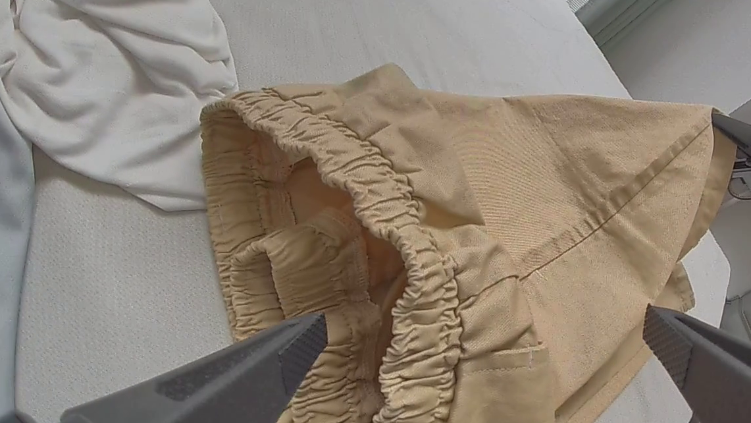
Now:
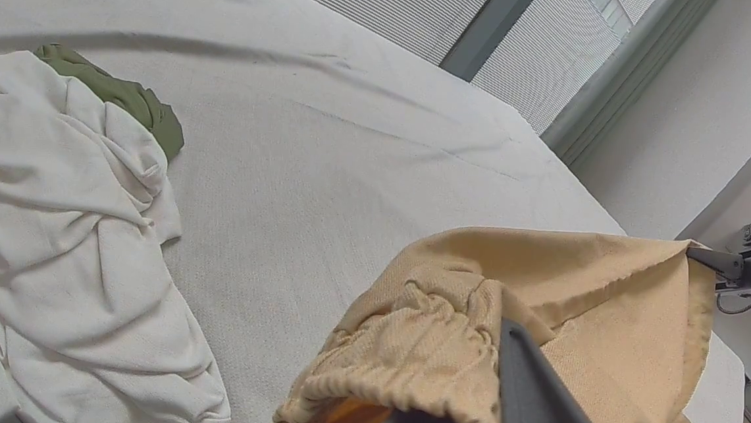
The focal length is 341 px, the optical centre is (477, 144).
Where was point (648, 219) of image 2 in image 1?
hidden
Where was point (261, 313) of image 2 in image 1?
[286, 35]
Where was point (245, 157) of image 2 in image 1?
out of view
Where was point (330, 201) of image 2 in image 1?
out of view
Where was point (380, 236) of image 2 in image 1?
[409, 16]
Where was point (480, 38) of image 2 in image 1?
out of view
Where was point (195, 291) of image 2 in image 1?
[224, 5]
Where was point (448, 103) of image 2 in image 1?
out of view
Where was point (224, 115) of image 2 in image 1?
out of view
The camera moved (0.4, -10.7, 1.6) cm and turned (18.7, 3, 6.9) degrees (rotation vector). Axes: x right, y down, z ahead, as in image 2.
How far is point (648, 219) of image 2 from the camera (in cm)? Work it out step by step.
In image 1: hidden, so can't triangulate
Depth by eye ≈ 186.8 cm
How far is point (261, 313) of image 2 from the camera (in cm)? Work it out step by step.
In image 1: (286, 35)
Lens distortion: too large to triangulate
Depth by eye ≈ 20.2 cm
